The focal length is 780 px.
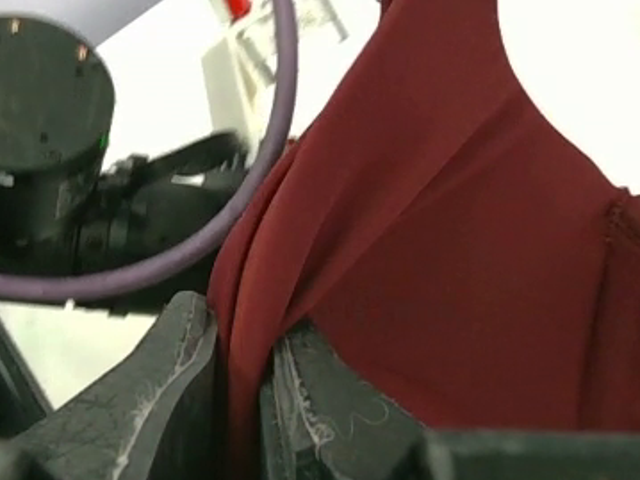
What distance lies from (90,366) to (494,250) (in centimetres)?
41.5

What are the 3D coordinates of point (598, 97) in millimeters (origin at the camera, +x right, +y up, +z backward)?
(187, 97, -540)

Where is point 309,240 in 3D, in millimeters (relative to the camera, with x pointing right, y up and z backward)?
(-2, 0, -113)

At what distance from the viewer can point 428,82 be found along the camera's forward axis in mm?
128

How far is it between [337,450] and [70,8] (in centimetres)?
73.6

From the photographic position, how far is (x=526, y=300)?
0.498ft

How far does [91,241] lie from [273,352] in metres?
0.177

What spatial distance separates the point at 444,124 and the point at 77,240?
176 mm

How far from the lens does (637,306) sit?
157 mm

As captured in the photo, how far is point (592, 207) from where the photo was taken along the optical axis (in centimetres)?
15.3

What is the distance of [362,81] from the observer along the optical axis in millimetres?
120

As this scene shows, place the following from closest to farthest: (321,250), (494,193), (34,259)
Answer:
(321,250)
(494,193)
(34,259)

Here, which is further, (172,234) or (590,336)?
(172,234)

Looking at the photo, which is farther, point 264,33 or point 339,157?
point 264,33

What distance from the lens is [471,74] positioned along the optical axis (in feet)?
0.440

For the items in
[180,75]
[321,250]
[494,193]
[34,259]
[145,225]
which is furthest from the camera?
[180,75]

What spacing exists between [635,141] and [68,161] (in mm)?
407

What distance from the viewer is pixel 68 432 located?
0.079 metres

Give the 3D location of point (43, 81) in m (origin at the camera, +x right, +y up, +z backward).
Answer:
(-0.081, 0.046, -0.218)

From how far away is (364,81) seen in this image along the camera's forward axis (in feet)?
0.394

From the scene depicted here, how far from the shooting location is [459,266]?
0.145 metres
